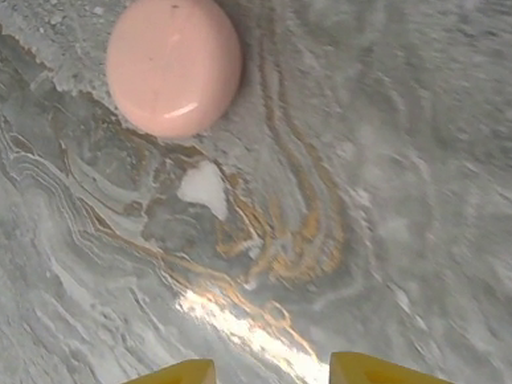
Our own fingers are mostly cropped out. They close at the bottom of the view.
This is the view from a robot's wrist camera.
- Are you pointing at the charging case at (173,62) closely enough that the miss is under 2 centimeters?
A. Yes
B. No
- B
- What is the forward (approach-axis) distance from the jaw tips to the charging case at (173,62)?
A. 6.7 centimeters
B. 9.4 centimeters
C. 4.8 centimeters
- B
